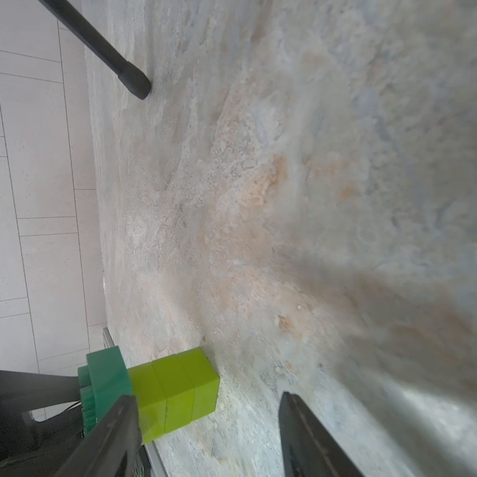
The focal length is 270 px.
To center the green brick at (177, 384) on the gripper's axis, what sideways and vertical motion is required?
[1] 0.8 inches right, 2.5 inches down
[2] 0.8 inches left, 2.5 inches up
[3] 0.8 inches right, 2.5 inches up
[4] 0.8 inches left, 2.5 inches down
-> 4
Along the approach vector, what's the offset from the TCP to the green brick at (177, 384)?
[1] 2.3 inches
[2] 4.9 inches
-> 1
